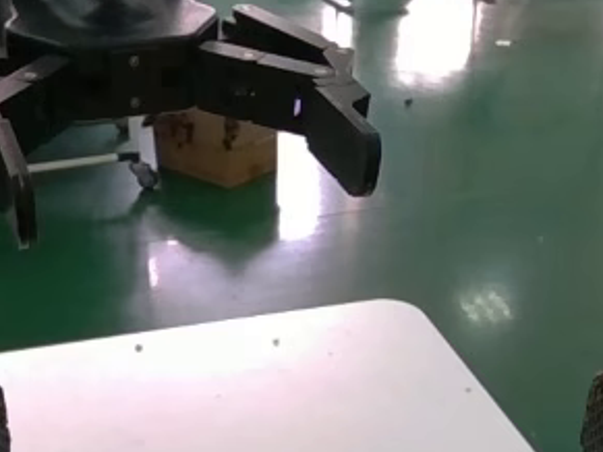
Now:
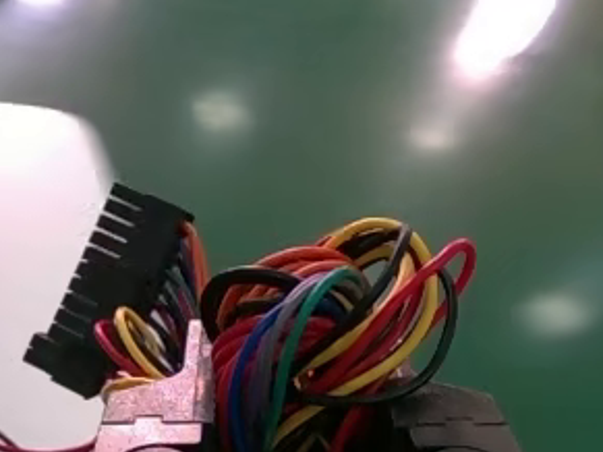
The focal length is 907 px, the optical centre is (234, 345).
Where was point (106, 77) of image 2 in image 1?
[383, 282]
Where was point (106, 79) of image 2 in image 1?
[383, 283]
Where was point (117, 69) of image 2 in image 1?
[389, 273]
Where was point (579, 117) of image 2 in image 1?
out of view
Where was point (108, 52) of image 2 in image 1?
[378, 261]
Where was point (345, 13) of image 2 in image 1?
[593, 165]
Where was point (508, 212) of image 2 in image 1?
out of view
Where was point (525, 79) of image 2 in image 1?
out of view
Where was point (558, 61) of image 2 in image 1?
out of view
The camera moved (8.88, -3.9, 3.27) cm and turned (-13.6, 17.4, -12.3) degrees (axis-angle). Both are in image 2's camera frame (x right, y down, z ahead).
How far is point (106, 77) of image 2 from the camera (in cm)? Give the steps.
In image 1: (383, 282)
Lens distortion: small
Without the rotation = (383, 282) rotated by (13.6, -17.4, 12.3) degrees = (141, 64)
Shift in x = 141 − 106 = 35 px
Pixels from centre = 141 − 234 = -93 px
Depth = (focal length × move right − pixels from centre × move ahead) ÷ shift = (907 × 8.88 − (-93) × 3.27) ÷ 35 = (8054.16 − (-304.11)) ÷ 35 = 8358.27 ÷ 35 = 238.8 cm
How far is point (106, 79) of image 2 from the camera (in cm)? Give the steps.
In image 1: (383, 283)
Lens distortion: small
Without the rotation = (383, 283) rotated by (13.6, -17.4, 12.3) degrees = (141, 65)
Shift in x = 141 − 106 = 35 px
Pixels from centre = 141 − 234 = -93 px
Depth = (focal length × move right − pixels from centre × move ahead) ÷ shift = (907 × 8.88 − (-93) × 3.27) ÷ 35 = (8054.16 − (-304.11)) ÷ 35 = 8358.27 ÷ 35 = 238.8 cm
